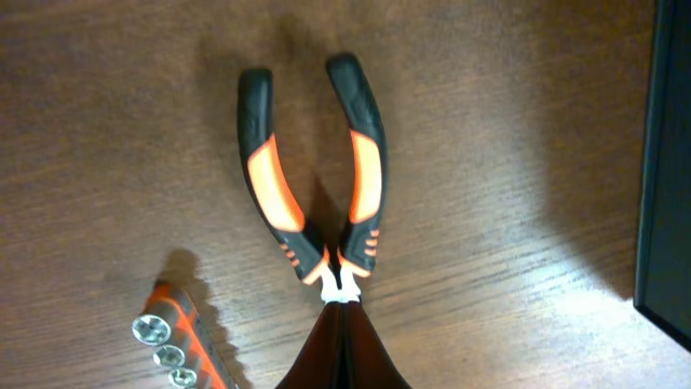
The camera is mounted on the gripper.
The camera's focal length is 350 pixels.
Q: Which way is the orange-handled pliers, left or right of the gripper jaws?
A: left
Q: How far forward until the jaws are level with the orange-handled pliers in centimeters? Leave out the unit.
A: 5.2
